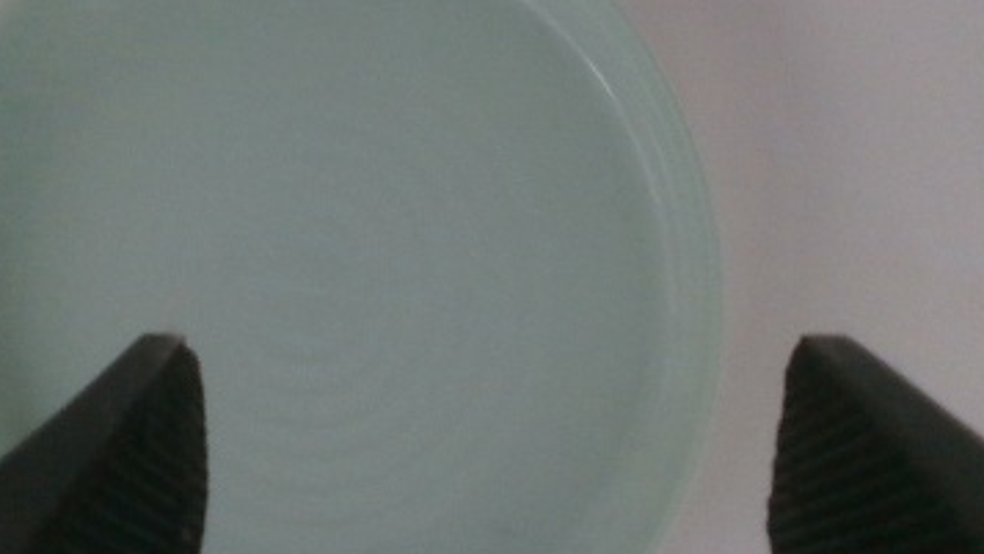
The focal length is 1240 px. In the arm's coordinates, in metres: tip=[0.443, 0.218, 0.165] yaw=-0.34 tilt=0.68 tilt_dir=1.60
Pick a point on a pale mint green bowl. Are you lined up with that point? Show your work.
Pale mint green bowl: pixel (318, 150)
Where the gripper would land if lowered vertically: (652, 443)
Error right in the image ≈ -0.070 m
Error up in the image ≈ 0.062 m
Image right, in the arm's axes = (cos(yaw), sin(yaw)) = (cos(-0.34), sin(-0.34)) = (0.943, -0.333)
Image up, in the arm's axes = (-sin(yaw), cos(yaw)) = (0.333, 0.943)
Move = error right × image right + error up × image up = -0.070 × (0.943, -0.333) + 0.062 × (0.333, 0.943) = (-0.045, 0.082) m
Goal = tip + move = (0.443, 0.218) + (-0.045, 0.082) = (0.398, 0.300) m
Distance to move = √((-0.045)² + 0.082²) = 0.094 m
Lined up (within 0.02 m)? 0.094 ≥ 0.02, so no
